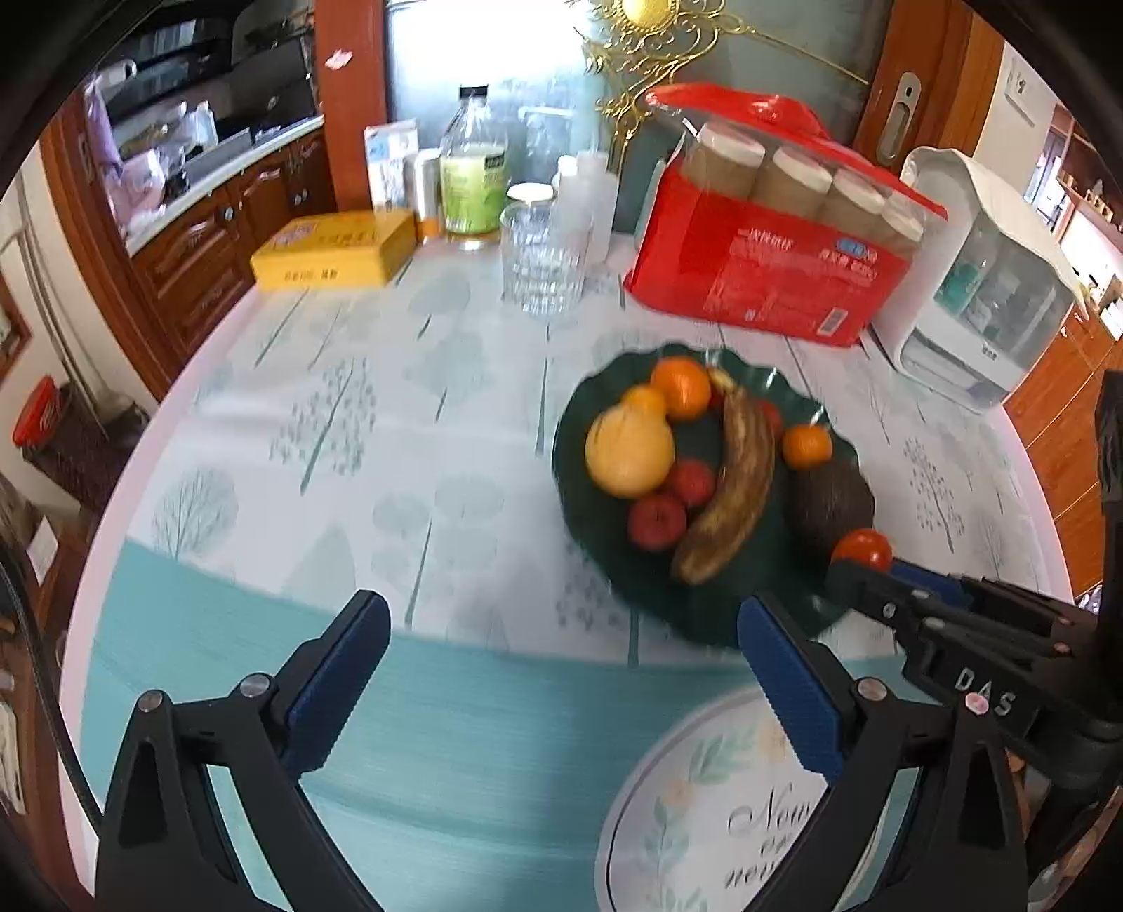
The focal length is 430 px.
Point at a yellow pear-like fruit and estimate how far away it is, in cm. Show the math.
Pixel: (629, 445)
Edges: (611, 494), (646, 410)
Apparent size = sqrt((646 - 611)**2 + (494 - 410)**2) = 91 px
True size ~ 5.3 cm
Distance from the camera = focal length * true size / apparent size = 430 * 5.3 / 91 = 25.0 cm
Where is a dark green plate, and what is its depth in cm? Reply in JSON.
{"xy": [770, 562], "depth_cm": 25.7}
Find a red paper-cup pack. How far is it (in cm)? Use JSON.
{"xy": [773, 229], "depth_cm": 28.8}
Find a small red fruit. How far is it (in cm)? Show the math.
Pixel: (657, 518)
Edges: (628, 522), (686, 522)
Apparent size = 686 - 628 = 58 px
True size ~ 3.4 cm
Distance from the camera = focal length * true size / apparent size = 430 * 3.4 / 58 = 25.2 cm
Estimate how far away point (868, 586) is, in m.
0.13
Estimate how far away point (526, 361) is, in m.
0.34
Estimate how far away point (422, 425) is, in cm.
30.1
